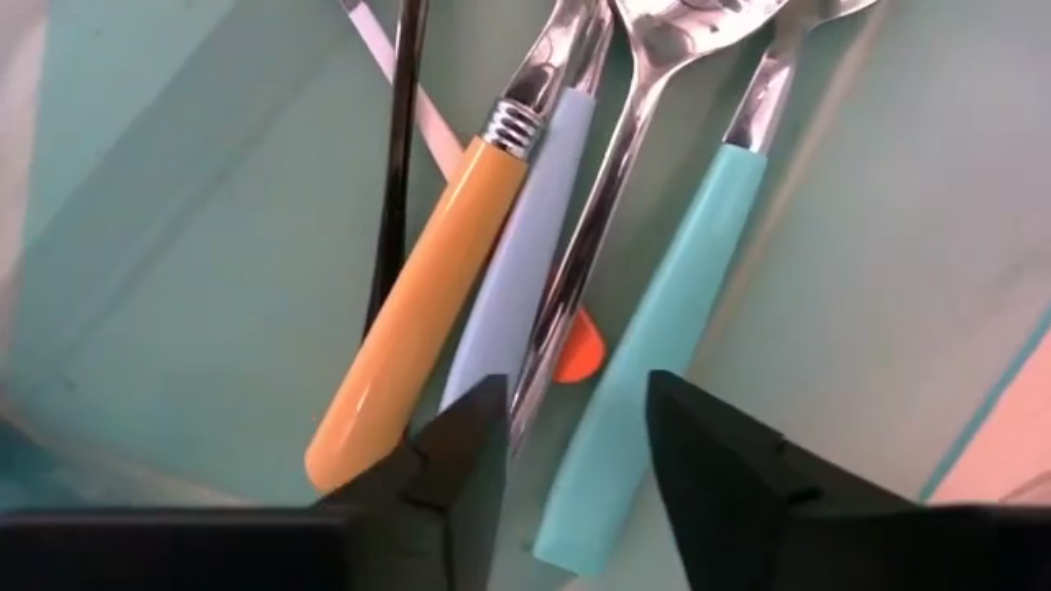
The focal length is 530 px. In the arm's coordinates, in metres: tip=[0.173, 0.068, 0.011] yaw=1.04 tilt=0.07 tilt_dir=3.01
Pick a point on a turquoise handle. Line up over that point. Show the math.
Turquoise handle: at (657, 347)
Going straight down, the gripper lands at: (574, 354)
Gap right in the image ~ 0.019 m
Gap up in the image ~ 0.003 m
Image right, in the arm's axes = (cos(yaw), sin(yaw)) = (cos(1.04), sin(1.04)) = (0.506, 0.862)
Image up, in the arm's axes = (-sin(yaw), cos(yaw)) = (-0.862, 0.506)
Move = gap right * image right + gap up * image up = 0.019 * (0.506, 0.862) + 0.003 * (-0.862, 0.506) = (0.007, 0.018) m
Target = tip + move = (0.173, 0.068) + (0.007, 0.018) = (0.180, 0.086) m
Distance to move = sqrt(0.007**2 + 0.018**2) = 0.019 m
Lined up already (within 0.02 m)? 0.019 < 0.02, so yes
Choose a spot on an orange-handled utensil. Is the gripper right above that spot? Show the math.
Orange-handled utensil: at (403, 312)
Going straight down, the gripper lands at: (574, 354)
Gap right in the image ~ -0.037 m
Gap up in the image ~ 0.015 m
Image right, in the arm's axes = (cos(yaw), sin(yaw)) = (cos(1.04), sin(1.04)) = (0.506, 0.862)
Image up, in the arm's axes = (-sin(yaw), cos(yaw)) = (-0.862, 0.506)
Move = gap right * image right + gap up * image up = -0.037 * (0.506, 0.862) + 0.015 * (-0.862, 0.506) = (-0.032, -0.024) m
Target = tip + move = (0.173, 0.068) + (-0.032, -0.024) = (0.141, 0.044) m
Distance to move = sqrt((-0.032)**2 + (-0.024)**2) = 0.040 m
Lined up (within 0.02 m)? 0.040 >= 0.02, so no
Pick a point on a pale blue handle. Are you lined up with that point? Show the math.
Pale blue handle: at (518, 247)
Going straight down, the gripper lands at: (574, 354)
Gap right in the image ~ -0.013 m
Gap up in the image ~ 0.027 m
Image right, in the arm's axes = (cos(yaw), sin(yaw)) = (cos(1.04), sin(1.04)) = (0.506, 0.862)
Image up, in the arm's axes = (-sin(yaw), cos(yaw)) = (-0.862, 0.506)
Move = gap right * image right + gap up * image up = -0.013 * (0.506, 0.862) + 0.027 * (-0.862, 0.506) = (-0.030, 0.002) m
Target = tip + move = (0.173, 0.068) + (-0.030, 0.002) = (0.143, 0.070) m
Distance to move = sqrt((-0.030)**2 + 0.002**2) = 0.030 m
Lined up (within 0.02 m)? 0.030 >= 0.02, so no
